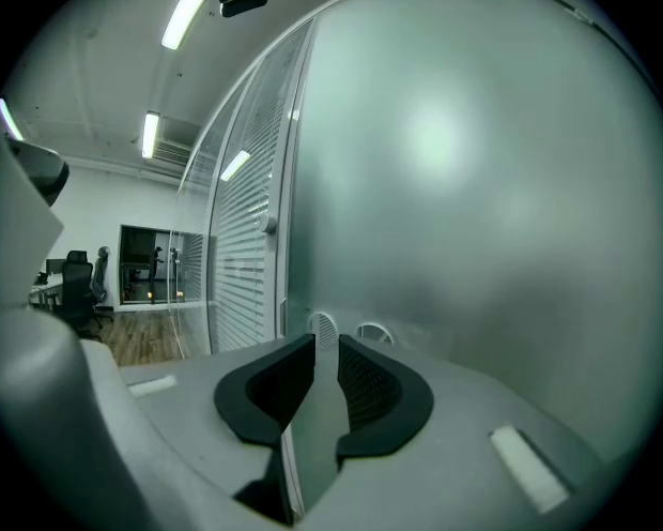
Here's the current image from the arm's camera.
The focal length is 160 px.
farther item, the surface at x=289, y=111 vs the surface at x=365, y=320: the surface at x=289, y=111
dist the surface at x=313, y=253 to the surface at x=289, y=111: 0.31 m
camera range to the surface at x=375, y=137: 0.16 m
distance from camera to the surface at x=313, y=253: 0.21 m
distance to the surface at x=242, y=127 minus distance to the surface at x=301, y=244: 0.20 m
